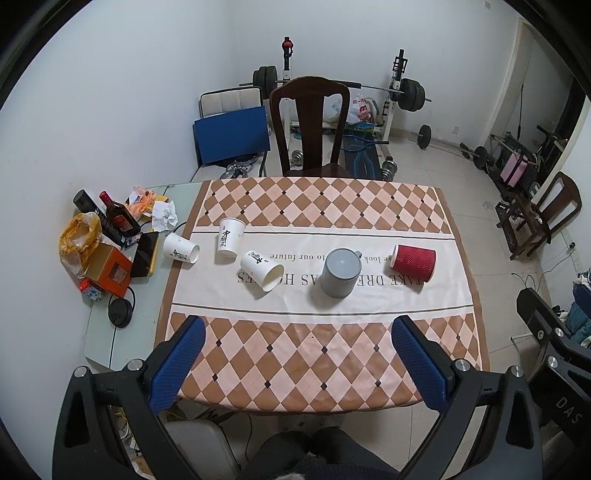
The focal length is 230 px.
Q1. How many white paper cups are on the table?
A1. There are three white paper cups.

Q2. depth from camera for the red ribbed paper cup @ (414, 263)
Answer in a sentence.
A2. Measured from the camera, the red ribbed paper cup @ (414, 263) is 49.8 centimetres away.

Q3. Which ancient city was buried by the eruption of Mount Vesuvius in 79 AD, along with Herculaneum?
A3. The city of Pompeii was buried by that eruption.

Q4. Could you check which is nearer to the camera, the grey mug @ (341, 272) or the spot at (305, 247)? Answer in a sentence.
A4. Between the grey mug @ (341, 272) and the spot at (305, 247), the one that comes first in depth is the grey mug @ (341, 272).

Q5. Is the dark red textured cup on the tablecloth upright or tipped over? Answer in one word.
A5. Tipped

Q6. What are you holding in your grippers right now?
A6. I'm not holding anything; my grippers are empty.

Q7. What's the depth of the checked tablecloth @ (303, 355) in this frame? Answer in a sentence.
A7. In camera coordinates, the checked tablecloth @ (303, 355) has a depth of 45.5 centimetres.

